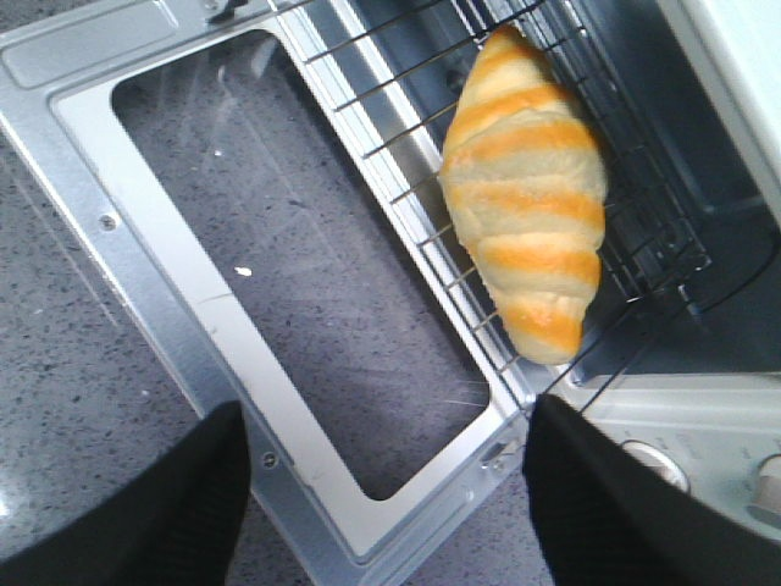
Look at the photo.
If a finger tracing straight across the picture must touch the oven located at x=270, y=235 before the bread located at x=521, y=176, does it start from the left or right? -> left
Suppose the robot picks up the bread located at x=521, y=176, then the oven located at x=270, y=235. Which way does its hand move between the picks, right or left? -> left
